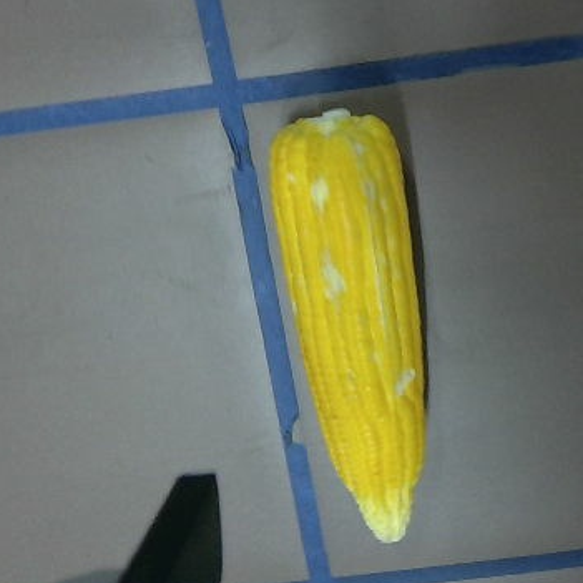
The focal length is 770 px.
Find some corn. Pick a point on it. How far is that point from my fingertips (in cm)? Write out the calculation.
Where the fingertips would meet: pixel (447, 488), depth ≈ 16.0 cm
Corn: pixel (341, 213), depth ≈ 27.8 cm
Forward = object depth − fingertip depth = 27.8 − 16.0 = 11.8 cm
Right of the fingertips ≈ -2.9 cm
Down from the fingertips ≈ -5.7 cm
Distance = √(forward² + right² + down²) = √(11.8² + (-2.9)² + (-5.7)²) = 13.4 cm
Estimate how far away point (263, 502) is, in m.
0.362
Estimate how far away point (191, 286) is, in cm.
33.4
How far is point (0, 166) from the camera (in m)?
0.319
